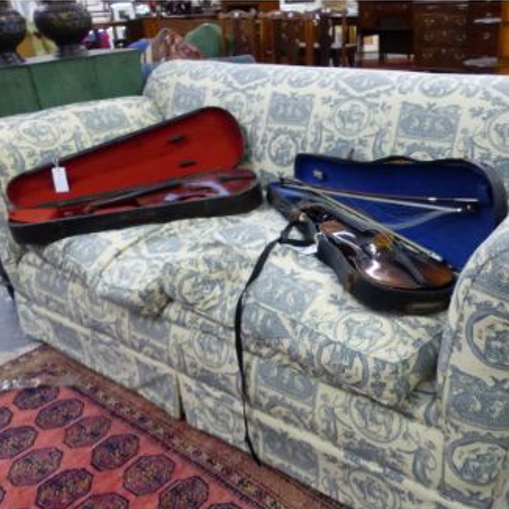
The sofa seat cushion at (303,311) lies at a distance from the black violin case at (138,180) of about three feet.
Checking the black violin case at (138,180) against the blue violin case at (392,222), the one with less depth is the blue violin case.
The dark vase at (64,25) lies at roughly ten feet from the camera.
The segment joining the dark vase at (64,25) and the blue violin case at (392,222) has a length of five feet.
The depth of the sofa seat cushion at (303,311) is seven feet.
